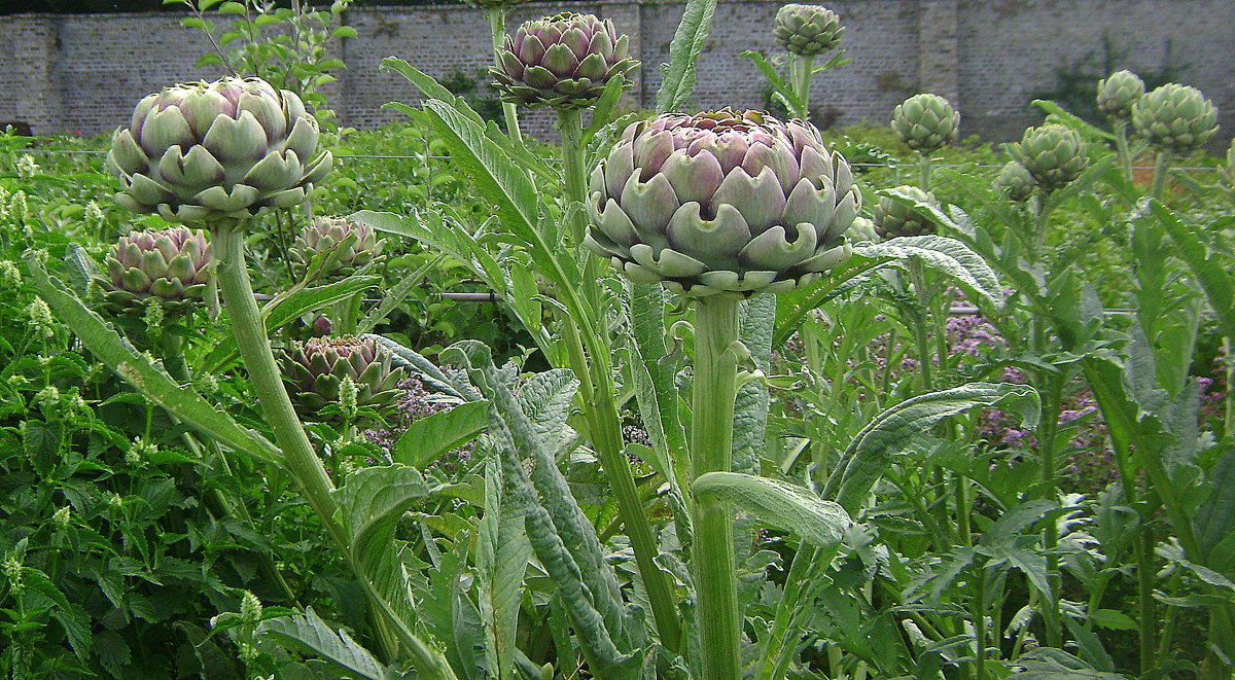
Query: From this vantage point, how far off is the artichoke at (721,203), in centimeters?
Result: ~66.1 centimeters
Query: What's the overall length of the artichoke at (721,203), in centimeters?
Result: ~11.6 centimeters
